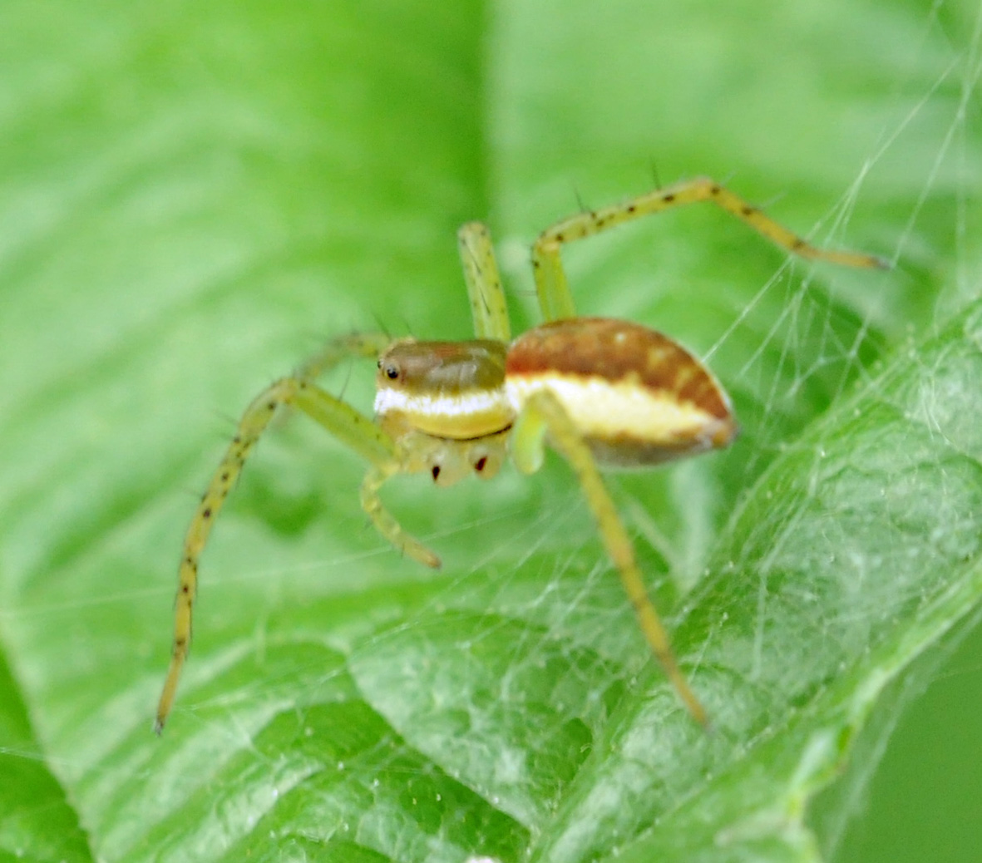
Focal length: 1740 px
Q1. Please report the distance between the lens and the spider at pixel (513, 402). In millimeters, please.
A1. 43

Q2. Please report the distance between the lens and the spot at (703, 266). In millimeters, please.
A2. 46

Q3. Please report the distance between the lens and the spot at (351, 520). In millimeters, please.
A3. 46

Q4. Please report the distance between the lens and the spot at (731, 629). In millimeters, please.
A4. 37

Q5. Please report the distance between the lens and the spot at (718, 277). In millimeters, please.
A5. 46

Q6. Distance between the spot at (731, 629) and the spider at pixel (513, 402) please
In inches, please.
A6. 0.4

